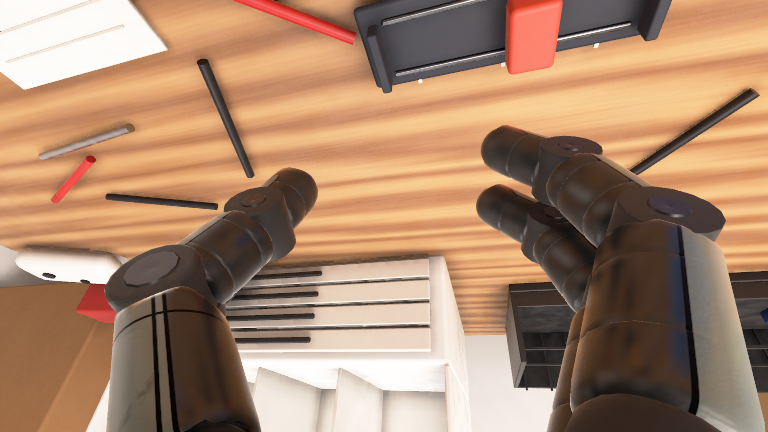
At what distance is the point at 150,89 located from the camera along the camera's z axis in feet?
1.106

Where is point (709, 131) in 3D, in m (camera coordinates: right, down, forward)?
(0.330, -0.086, 0.342)

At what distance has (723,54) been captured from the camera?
0.910 ft

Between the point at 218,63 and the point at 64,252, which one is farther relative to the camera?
the point at 64,252

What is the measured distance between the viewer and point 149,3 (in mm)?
269

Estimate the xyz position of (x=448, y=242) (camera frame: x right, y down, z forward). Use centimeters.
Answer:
(10.6, 4.4, 55.5)

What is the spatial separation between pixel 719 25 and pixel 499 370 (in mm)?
1243

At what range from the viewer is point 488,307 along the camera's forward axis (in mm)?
796

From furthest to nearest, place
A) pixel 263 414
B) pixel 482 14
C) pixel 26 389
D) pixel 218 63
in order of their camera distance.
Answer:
pixel 26 389, pixel 263 414, pixel 218 63, pixel 482 14

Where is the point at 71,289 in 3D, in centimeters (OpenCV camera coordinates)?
(-85.6, 20.1, 92.5)

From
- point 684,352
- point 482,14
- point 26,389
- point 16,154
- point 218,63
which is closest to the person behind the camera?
point 684,352

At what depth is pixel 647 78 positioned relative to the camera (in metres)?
0.298

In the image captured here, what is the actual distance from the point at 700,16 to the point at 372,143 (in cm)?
29.0

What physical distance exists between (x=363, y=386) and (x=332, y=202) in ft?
1.239

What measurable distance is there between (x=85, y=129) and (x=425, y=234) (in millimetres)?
454

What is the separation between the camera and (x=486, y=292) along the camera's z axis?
0.721 m

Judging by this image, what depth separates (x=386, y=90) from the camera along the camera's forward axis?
0.283 m

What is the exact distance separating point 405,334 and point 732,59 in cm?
46.6

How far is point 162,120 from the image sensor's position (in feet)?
1.214

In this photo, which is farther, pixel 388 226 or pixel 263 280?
pixel 263 280

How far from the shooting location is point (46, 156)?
41.6 cm

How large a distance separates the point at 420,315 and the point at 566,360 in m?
0.469
